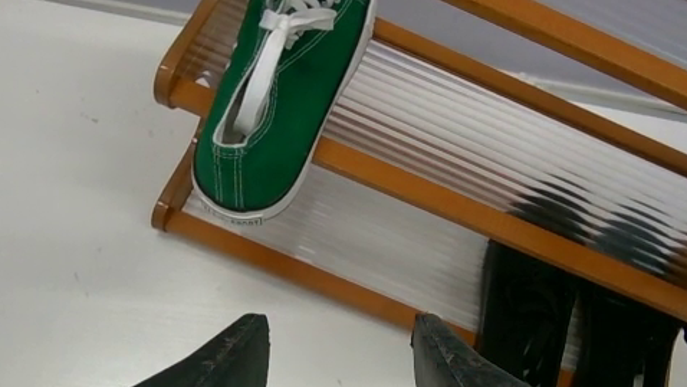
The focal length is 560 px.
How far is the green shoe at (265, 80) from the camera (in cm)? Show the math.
Real size ≈ 7.1 cm
Endpoints: (229, 66), (331, 107)
Apparent size = √((331 - 229)² + (107 - 66)²) = 110 px
Depth = focal length × real size / apparent size = 560 × 7.1 / 110 = 36.1 cm
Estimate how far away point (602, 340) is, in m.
0.49
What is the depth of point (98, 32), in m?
0.58
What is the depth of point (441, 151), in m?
0.43
